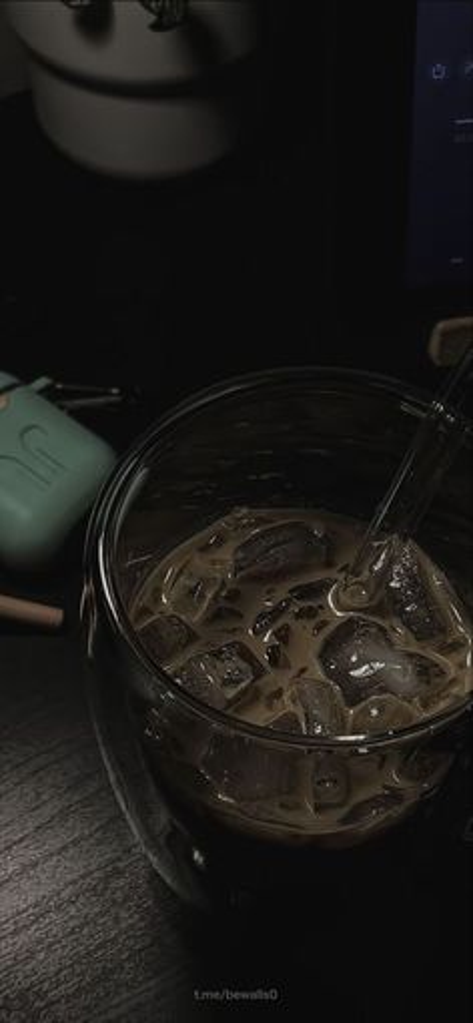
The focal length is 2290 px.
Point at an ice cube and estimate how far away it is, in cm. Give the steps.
Pixel: (365, 660)
Edges: (327, 638), (413, 687)
Size in the image = sqrt((413 - 327)^2 + (687 - 638)^2) = 99 px
Physical size ≈ 2.2 cm
Depth = focal length * physical size / size in the image = 2290 * 2.2 / 99 = 50.9 cm
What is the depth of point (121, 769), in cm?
52.2
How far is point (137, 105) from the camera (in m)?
0.627
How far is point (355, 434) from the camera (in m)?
0.549
